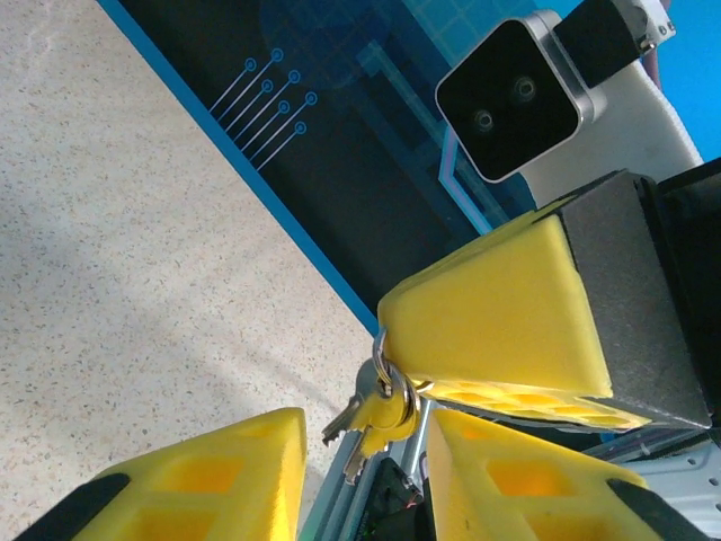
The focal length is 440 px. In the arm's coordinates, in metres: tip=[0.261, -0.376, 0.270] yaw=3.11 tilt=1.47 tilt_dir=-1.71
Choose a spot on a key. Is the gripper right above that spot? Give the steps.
Key: at (366, 378)
Going straight down, the gripper lands at: (366, 431)
Offset right in the image ≈ -0.007 m
Offset up in the image ≈ 0.006 m
Image right, in the arm's axes = (cos(yaw), sin(yaw)) = (cos(3.11), sin(3.11)) = (-1.000, 0.032)
Image up, in the arm's axes = (-sin(yaw), cos(yaw)) = (-0.032, -1.000)
Move = offset right · image right + offset up · image up = -0.007 · (-1.000, 0.032) + 0.006 · (-0.032, -1.000) = (0.007, -0.006) m
New position = tip + move = (0.261, -0.376) + (0.007, -0.006) = (0.268, -0.382) m
Distance to move = √(0.007² + (-0.006)²) = 0.009 m
Lined up (within 0.02 m)? 0.009 < 0.02, so yes
